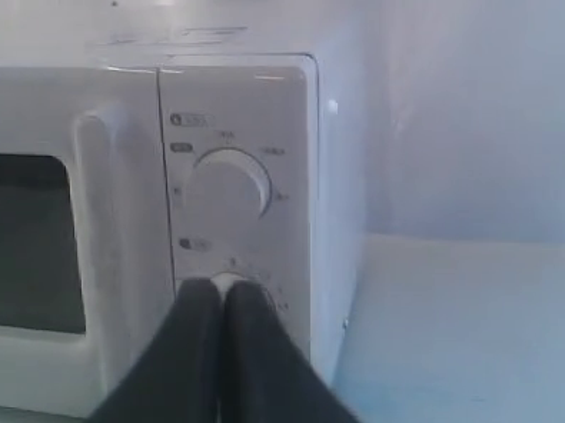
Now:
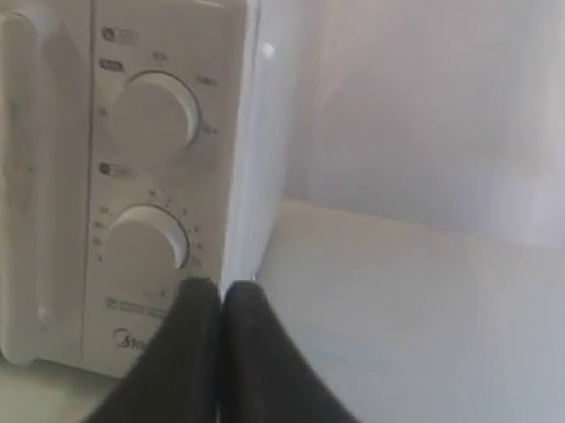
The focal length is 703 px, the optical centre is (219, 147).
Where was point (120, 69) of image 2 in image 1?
[190, 150]
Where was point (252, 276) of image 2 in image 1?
[345, 325]
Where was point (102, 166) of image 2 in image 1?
[182, 241]
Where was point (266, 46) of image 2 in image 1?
[330, 103]
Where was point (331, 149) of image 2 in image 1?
[408, 182]
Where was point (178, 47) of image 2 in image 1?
[242, 124]
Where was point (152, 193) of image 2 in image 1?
[232, 262]
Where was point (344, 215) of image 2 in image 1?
[430, 248]
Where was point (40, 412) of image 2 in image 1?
out of view
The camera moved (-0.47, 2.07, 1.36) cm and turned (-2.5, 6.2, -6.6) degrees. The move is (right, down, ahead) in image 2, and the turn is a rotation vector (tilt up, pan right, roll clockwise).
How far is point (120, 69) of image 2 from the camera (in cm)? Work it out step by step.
Same point in image 1: (190, 150)
Lens distortion: small
Corrected for the turn = (190, 150) rotated by (2.5, -6.2, 6.6) degrees = (115, 111)
Parallax in y = 111 - 69 = 42 px
Pixels from centre = 111 - 147 = -36 px
Depth = (focal length * move down - pixels from centre * move ahead) / parallax = (703 * 2.07 - (-36) * 1.36) / 42 = (1455.21 - (-48.96)) / 42 = 1504.17 / 42 = 35.8 cm
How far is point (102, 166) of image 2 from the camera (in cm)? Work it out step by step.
Same point in image 1: (182, 241)
Lens distortion: small
Corrected for the turn = (182, 241) rotated by (2.5, -6.2, 6.6) degrees = (97, 202)
Parallax in y = 202 - 166 = 36 px
Pixels from centre = 202 - 147 = 55 px
Depth = (focal length * move down - pixels from centre * move ahead) / parallax = (703 * 2.07 - 55 * 1.36) / 36 = (1455.21 - 74.8) / 36 = 1380.41 / 36 = 38.3 cm
